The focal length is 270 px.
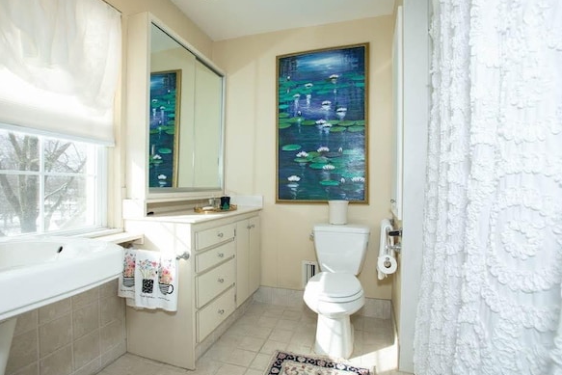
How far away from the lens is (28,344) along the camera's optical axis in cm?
124

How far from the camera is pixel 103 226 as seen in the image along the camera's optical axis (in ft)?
5.41

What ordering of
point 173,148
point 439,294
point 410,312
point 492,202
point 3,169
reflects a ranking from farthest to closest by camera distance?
point 173,148, point 410,312, point 3,169, point 439,294, point 492,202

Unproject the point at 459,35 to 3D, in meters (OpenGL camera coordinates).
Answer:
(0.55, 0.47, -0.84)

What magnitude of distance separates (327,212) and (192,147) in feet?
4.15

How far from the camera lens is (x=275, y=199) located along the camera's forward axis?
251cm

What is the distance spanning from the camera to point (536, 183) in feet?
1.69

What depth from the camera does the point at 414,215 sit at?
5.14 ft

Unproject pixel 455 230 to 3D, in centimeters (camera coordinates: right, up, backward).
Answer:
(53, -13, -84)

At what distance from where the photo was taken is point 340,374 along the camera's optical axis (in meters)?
1.60

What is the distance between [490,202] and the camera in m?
0.66

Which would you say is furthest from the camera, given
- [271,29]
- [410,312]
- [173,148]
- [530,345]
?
[271,29]

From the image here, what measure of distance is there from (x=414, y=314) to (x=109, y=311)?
1803 mm

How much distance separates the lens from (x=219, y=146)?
2602 mm

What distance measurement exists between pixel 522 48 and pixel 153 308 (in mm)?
1917

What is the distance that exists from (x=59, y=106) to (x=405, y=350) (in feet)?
7.69

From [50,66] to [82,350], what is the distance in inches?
58.7

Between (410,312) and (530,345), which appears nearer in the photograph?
(530,345)

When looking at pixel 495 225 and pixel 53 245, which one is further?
pixel 53 245

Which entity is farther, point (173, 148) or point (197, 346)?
point (173, 148)

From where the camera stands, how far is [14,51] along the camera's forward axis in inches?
45.9

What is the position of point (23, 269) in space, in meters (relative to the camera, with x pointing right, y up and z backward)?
(-0.57, -0.18, -0.60)

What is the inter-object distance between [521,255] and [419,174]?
3.60 feet
